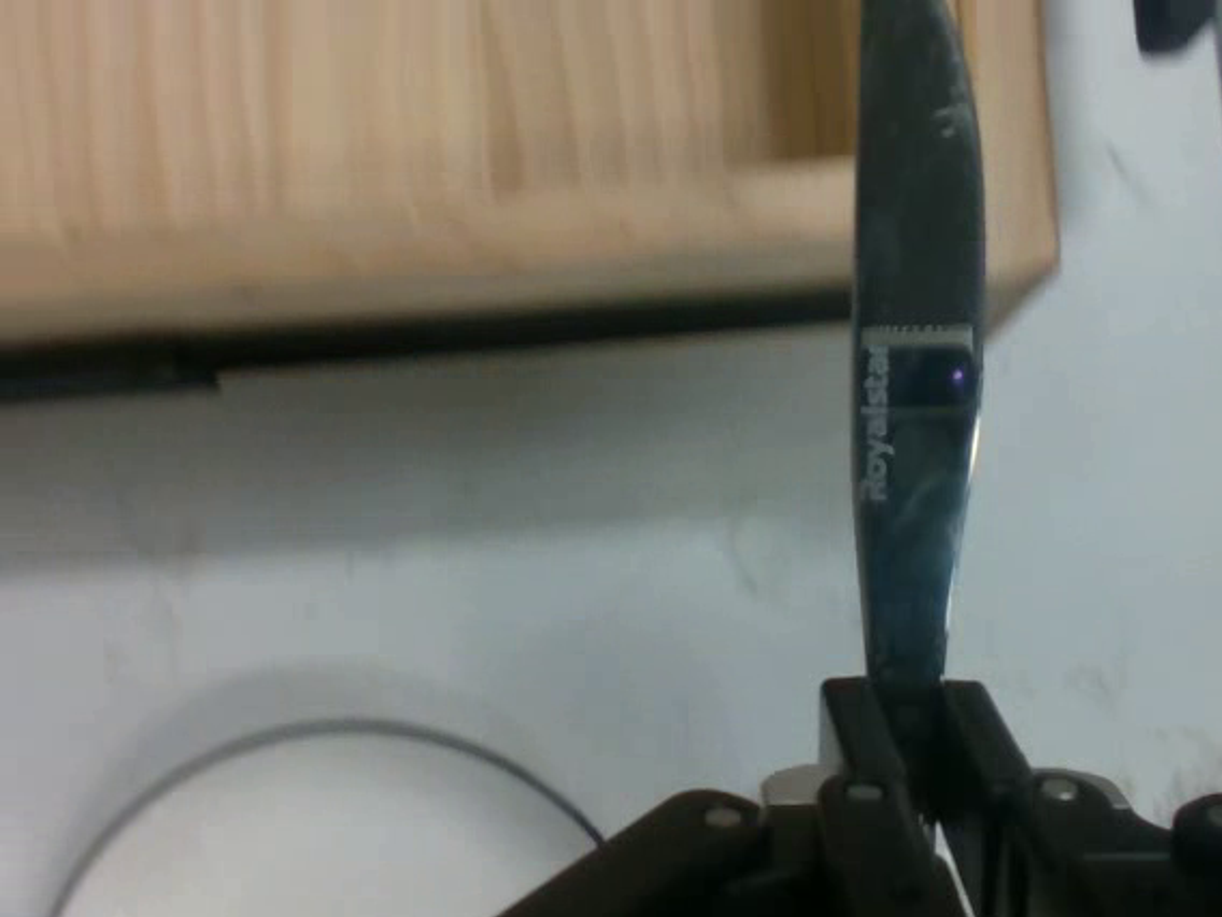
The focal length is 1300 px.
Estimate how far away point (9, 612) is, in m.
0.374
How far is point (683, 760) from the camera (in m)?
0.361
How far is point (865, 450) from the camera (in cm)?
17.5
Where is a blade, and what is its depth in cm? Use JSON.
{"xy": [919, 192], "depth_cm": 16.9}
